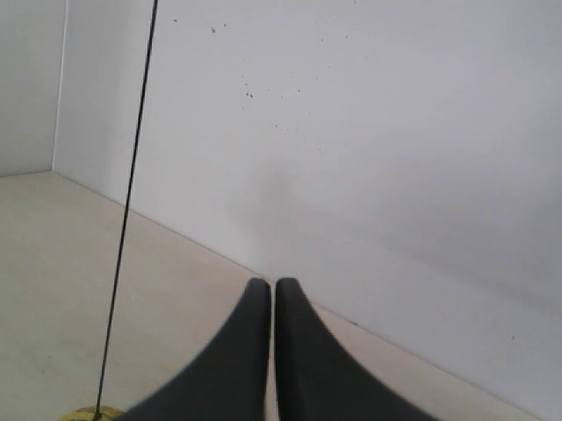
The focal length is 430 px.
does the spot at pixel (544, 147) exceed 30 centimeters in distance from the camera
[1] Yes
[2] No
1
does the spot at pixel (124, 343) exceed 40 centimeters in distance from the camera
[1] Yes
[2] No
1
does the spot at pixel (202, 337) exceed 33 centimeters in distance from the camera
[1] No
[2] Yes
2
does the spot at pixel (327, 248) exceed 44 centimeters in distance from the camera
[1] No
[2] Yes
2
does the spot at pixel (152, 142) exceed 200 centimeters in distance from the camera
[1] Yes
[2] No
2
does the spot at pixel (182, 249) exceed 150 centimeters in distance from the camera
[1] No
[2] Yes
1
